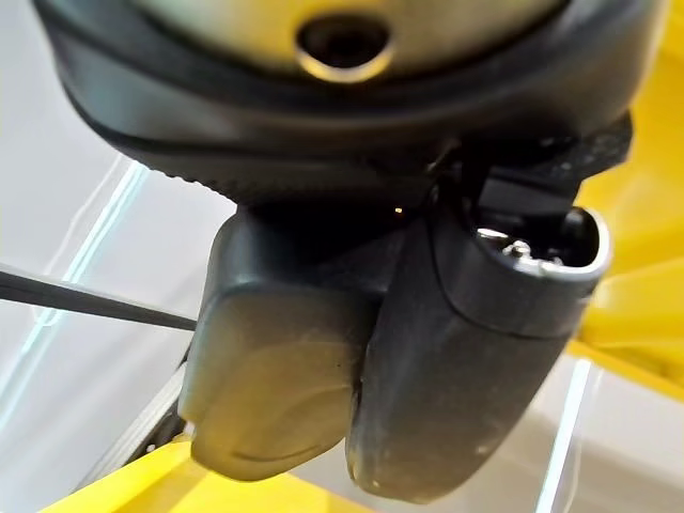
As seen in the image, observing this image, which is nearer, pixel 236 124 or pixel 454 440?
pixel 236 124

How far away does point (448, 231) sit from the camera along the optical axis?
2.44 inches

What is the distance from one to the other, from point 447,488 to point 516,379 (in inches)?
1.75

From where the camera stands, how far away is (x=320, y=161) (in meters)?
0.060

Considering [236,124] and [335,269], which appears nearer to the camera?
[236,124]

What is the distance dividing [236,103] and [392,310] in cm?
5.1

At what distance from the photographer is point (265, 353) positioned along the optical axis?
3.48 inches

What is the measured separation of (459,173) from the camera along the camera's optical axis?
0.206 feet

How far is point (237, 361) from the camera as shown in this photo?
0.090 metres

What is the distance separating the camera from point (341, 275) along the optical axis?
79 mm

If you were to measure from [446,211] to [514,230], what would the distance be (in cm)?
1.4

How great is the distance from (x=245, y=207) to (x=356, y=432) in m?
0.068

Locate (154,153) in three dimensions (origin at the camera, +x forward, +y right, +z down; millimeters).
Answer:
(60, -37, -21)

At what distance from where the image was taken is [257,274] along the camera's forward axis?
77mm

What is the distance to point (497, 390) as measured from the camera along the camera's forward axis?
0.071 meters

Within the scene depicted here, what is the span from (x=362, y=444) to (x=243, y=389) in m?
0.039

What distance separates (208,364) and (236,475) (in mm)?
65

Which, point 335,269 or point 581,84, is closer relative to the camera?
point 581,84

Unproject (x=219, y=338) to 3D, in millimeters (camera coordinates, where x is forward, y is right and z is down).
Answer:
(86, -37, 18)

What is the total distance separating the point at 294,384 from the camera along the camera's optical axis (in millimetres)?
97

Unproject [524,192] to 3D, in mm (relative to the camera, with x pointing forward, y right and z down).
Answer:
(59, 30, -14)
